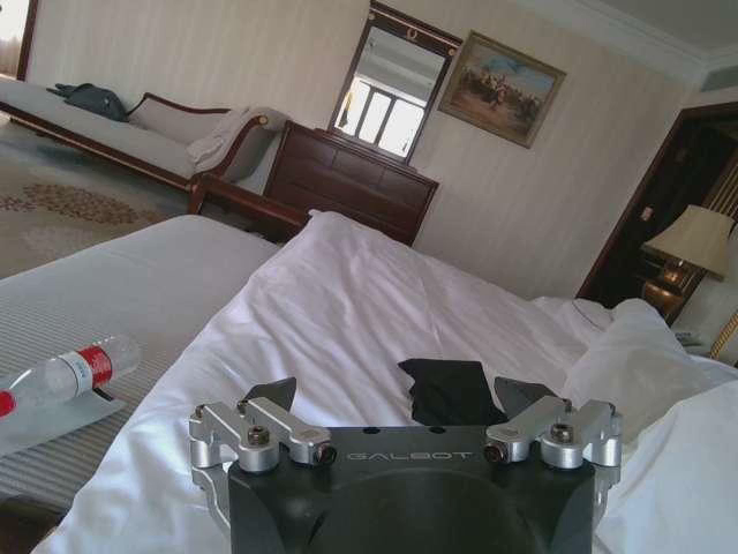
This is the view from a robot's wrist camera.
Seen from the camera, pixel [574, 200] lies further off than pixel [543, 324] by about 2.17 m.
The distance from the camera to pixel [20, 184] is 2.49 m.
Pixel [480, 185] sits deeper in the scene than pixel [250, 335], by 3.01 m.
The estimated distance from pixel [424, 260] to pixel [250, 335] is 1.14 m.
